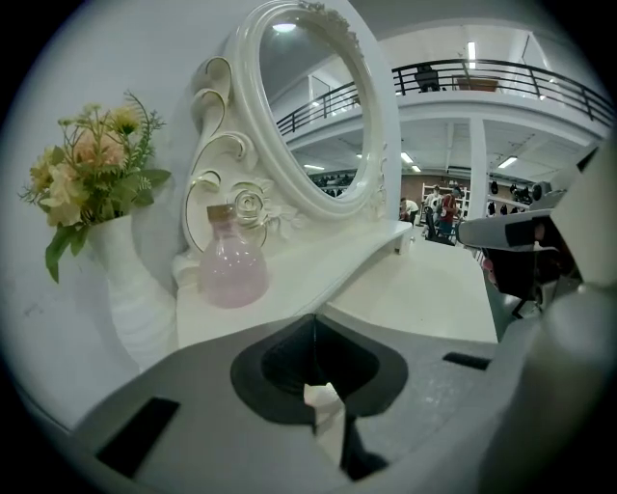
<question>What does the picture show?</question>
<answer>A fisheye view over a gripper shows a white vanity with an ornate oval mirror, a corked pink bottle and a white vase of flowers, with a large hall and railed upper level behind.</answer>
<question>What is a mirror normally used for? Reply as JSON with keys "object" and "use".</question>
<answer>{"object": "mirror", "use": "seeing one's reflection"}</answer>
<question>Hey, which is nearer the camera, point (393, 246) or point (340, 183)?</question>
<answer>point (393, 246)</answer>
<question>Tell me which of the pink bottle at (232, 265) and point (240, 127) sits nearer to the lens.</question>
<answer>pink bottle at (232, 265)</answer>
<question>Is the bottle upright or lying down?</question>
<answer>Upright</answer>
